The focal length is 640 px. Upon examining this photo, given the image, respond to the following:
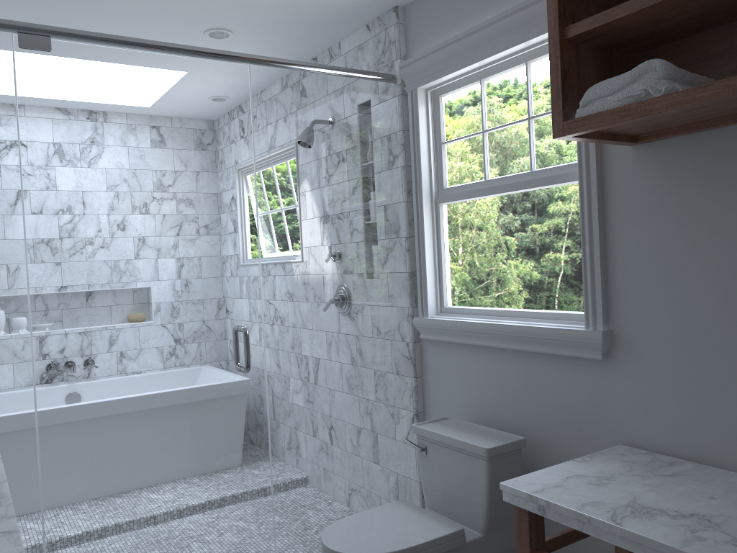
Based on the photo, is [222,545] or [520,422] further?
[222,545]

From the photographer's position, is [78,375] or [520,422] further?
[78,375]

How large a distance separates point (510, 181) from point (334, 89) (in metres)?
4.80

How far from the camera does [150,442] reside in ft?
16.7

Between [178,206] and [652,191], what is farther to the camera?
[178,206]

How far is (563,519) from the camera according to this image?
1585 mm

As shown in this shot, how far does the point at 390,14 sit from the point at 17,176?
16.0ft

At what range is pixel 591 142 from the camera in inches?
81.6

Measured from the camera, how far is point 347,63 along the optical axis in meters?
3.26

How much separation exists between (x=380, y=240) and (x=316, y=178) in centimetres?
102

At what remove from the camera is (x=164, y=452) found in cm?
514

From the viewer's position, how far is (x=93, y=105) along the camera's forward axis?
22.3 ft

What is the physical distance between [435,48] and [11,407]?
4748mm

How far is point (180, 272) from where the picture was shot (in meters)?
6.55

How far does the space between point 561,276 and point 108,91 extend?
1001 cm

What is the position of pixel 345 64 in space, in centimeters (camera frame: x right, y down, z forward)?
(-12, -109, 328)

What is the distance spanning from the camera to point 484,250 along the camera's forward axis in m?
14.6

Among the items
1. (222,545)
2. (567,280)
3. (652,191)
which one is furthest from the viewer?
(567,280)

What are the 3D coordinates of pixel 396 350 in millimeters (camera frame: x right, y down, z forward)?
(250, 648, 5605)

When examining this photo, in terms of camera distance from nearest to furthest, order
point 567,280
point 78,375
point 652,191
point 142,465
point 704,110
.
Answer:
point 704,110
point 652,191
point 142,465
point 78,375
point 567,280

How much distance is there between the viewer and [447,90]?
2.80 meters

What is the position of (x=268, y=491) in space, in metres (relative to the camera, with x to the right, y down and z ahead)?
(-0.82, 1.75, 5.21)

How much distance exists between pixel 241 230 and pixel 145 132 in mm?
1584
